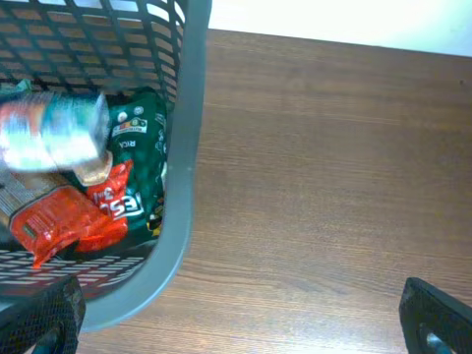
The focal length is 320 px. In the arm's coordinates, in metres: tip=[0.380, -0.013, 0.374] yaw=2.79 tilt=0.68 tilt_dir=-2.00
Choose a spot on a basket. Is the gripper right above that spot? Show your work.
Basket: pixel (85, 45)
Spot straight below the gripper: (228, 265)
Error right in the image ≈ -0.175 m
Error up in the image ≈ 0.250 m
Image right, in the arm's axes = (cos(yaw), sin(yaw)) = (cos(2.79), sin(2.79)) = (-0.939, 0.344)
Image up, in the arm's axes = (-sin(yaw), cos(yaw)) = (-0.344, -0.939)
Move = error right × image right + error up × image up = -0.175 × (-0.939, 0.344) + 0.250 × (-0.344, -0.939) = (0.078, -0.295) m
Target = tip + move = (0.380, -0.013) + (0.078, -0.295) = (0.458, -0.308) m
Length of the move = √(0.078² + (-0.295)²) = 0.305 m
Lined up (within 0.02 m)? 0.305 ≥ 0.02, so no
